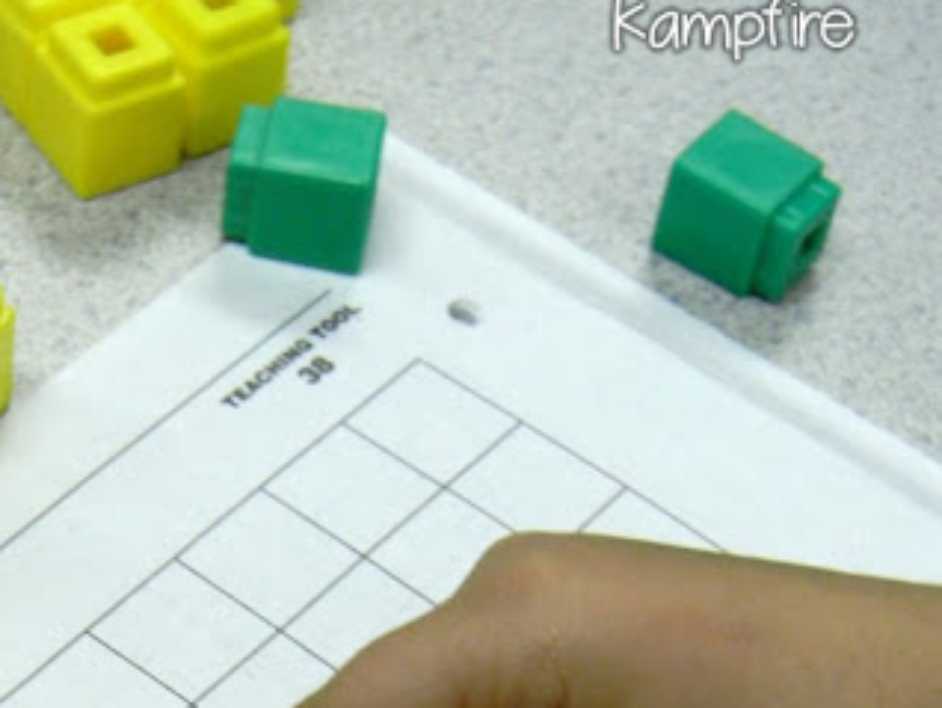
how wide the green cube with square hole near (745,208) is?
[a] 0.036 meters
[b] 0.022 meters
[c] 0.058 meters
b
what depth is the green cube with square hole near (745,208) at
[a] 0.810 meters
[b] 0.530 meters
b
